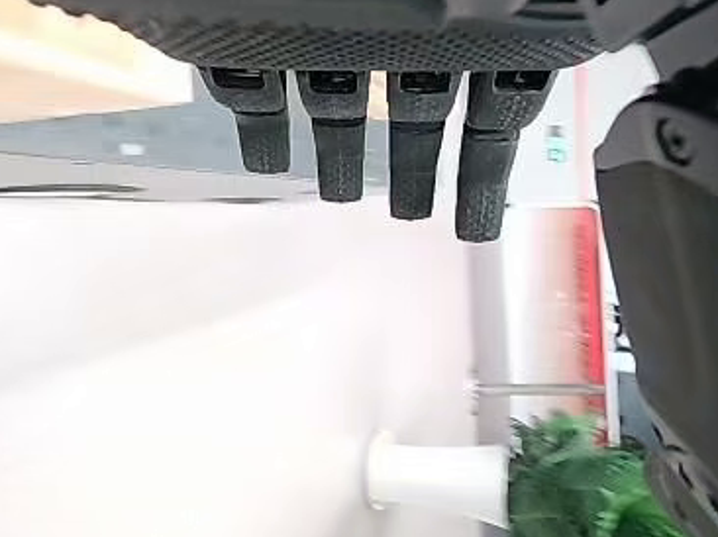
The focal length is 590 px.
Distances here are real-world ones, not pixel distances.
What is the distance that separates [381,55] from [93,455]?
1.003 metres

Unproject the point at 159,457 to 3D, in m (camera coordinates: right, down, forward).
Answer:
(-0.350, 0.333, 1.065)

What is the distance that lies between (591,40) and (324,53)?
3.6 centimetres

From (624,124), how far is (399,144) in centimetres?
7.9

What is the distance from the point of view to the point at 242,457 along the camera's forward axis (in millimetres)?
1295

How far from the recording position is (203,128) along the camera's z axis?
54.5 cm

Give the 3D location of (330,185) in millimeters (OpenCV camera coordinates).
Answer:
(-8, -25, 175)

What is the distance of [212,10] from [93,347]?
0.988m

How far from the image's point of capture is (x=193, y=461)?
1.145 meters

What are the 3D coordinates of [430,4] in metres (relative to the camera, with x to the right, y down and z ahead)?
(0.007, -0.026, 0.058)

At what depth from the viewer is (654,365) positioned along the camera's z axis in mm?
83

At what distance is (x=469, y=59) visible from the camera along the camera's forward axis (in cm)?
8.3

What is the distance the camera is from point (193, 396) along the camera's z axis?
1154 millimetres

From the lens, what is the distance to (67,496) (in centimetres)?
89.4

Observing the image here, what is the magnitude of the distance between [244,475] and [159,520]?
10.33 inches

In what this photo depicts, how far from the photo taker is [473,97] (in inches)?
4.84

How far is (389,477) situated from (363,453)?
0.105 metres

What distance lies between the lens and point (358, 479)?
1846 millimetres
